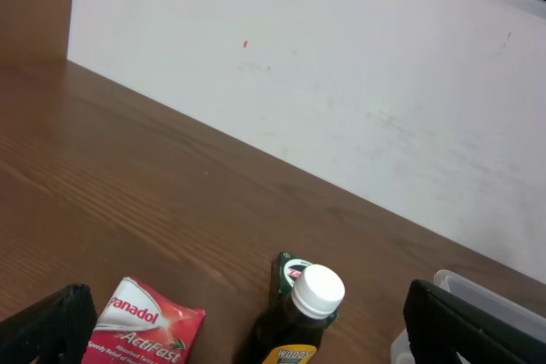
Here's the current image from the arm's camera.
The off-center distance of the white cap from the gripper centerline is 4.8 cm right.
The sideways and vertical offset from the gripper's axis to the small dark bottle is 2.8 cm right and 11.7 cm down.
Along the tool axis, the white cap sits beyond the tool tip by 8.4 cm.
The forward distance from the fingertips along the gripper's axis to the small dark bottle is 7.8 cm.
